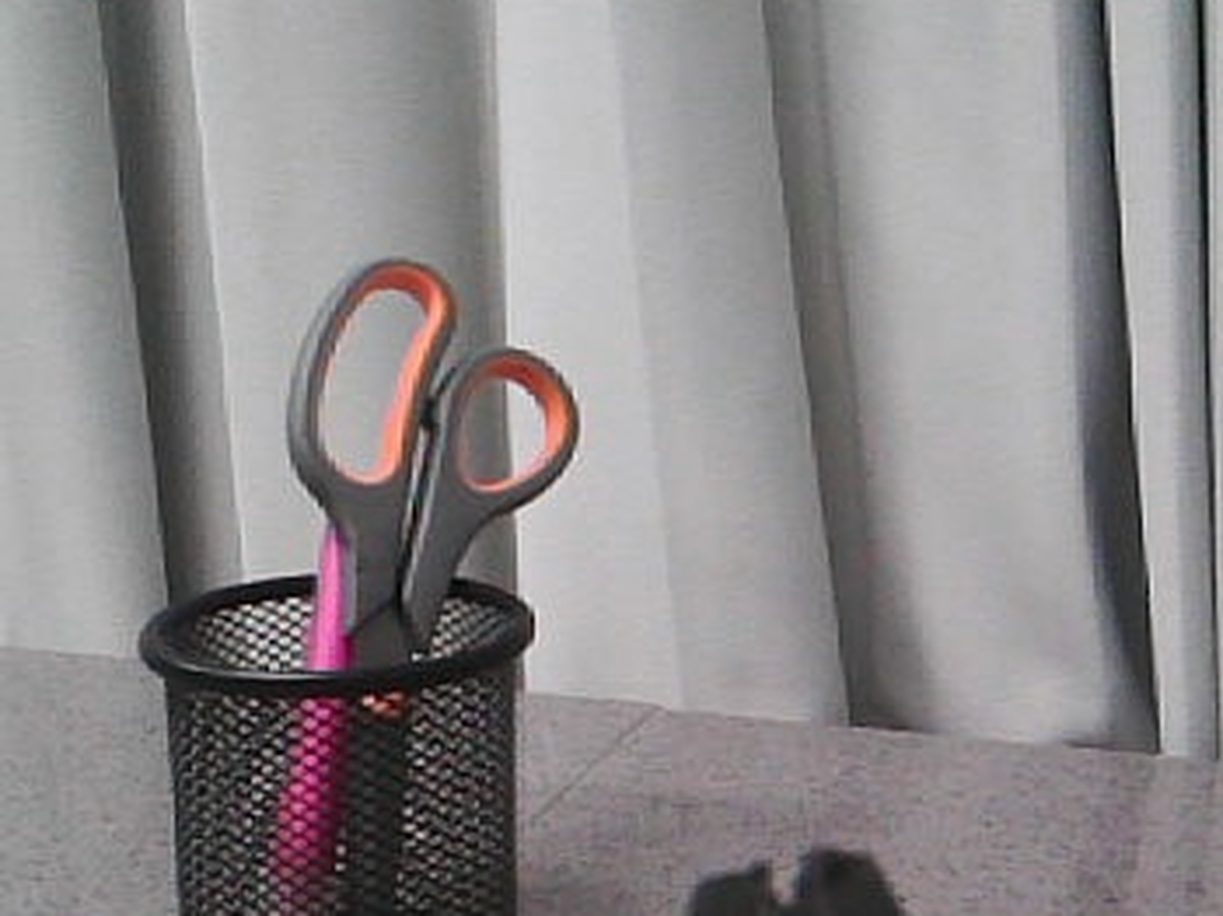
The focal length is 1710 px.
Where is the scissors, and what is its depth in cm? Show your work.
Pixel: (407, 512)
Endpoints: (290, 395), (473, 536)
Apparent size = sqrt((473 - 290)^2 + (536 - 395)^2) = 231 px
True size ≈ 5.8 cm
Depth = focal length * true size / apparent size = 1710 * 5.8 / 231 = 42.9 cm
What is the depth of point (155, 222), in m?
0.694
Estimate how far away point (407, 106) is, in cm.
65.3
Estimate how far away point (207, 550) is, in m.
0.719
